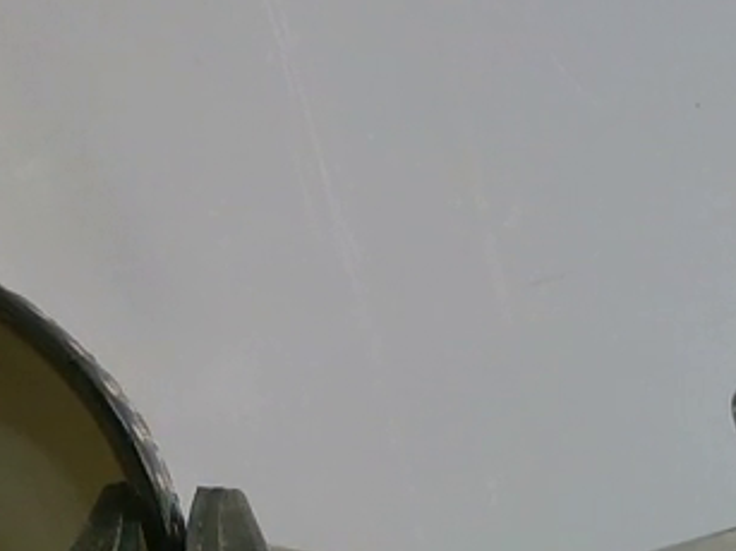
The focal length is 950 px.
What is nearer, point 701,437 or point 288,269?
point 288,269

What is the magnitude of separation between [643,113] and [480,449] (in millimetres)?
177

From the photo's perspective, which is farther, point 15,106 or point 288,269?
point 288,269

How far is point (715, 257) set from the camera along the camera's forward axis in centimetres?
48.5

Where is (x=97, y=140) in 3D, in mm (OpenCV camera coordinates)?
(-114, -57, 394)

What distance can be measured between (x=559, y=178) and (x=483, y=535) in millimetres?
194

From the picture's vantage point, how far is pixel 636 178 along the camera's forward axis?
18.18 inches

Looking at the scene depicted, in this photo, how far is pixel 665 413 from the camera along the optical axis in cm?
51.2

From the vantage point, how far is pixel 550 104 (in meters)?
0.439

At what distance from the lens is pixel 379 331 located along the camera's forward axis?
17.99 inches

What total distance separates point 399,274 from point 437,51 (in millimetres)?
99

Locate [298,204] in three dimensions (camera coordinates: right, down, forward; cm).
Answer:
(-3.2, -3.1, 42.6)

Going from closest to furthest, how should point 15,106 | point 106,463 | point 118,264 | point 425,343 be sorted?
point 106,463 → point 15,106 → point 118,264 → point 425,343

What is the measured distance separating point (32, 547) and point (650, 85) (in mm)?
365

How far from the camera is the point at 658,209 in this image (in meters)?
0.470

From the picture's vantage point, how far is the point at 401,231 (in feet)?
1.452

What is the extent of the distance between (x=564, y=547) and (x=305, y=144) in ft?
0.891

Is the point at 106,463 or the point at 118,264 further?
the point at 118,264

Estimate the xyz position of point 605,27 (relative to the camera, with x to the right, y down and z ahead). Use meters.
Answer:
(0.098, -0.104, 0.433)

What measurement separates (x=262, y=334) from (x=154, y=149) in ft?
0.327

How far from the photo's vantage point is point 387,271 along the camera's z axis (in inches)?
17.63

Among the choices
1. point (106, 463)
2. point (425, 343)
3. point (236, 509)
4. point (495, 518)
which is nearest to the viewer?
point (236, 509)

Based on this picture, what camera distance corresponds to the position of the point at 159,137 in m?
0.401
